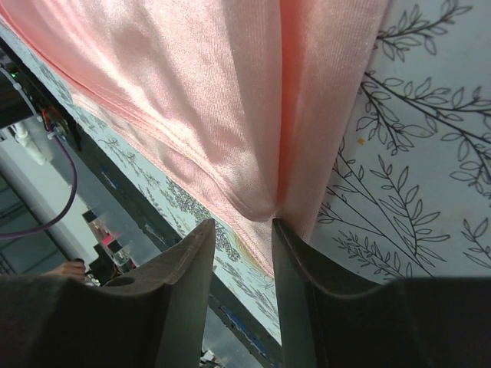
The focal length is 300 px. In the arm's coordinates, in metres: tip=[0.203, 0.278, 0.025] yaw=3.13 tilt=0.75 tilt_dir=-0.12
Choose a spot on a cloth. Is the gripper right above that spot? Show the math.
Cloth: at (232, 92)
Going straight down, the gripper lands at: (255, 215)
Gap right in the picture ≈ -0.013 m
Gap up in the picture ≈ 0.063 m
Picture right, in the arm's axes = (cos(yaw), sin(yaw)) = (cos(3.13), sin(3.13)) = (-1.000, 0.012)
Picture up, in the arm's axes = (-sin(yaw), cos(yaw)) = (-0.012, -1.000)
Move = gap right × picture right + gap up × picture up = -0.013 × (-1.000, 0.012) + 0.063 × (-0.012, -1.000) = (0.012, -0.063) m
Target = tip + move = (0.203, 0.278) + (0.012, -0.063) = (0.215, 0.215) m
Length of the move = √(0.012² + (-0.063)²) = 0.064 m
Lined up (within 0.02 m)? 0.064 ≥ 0.02, so no
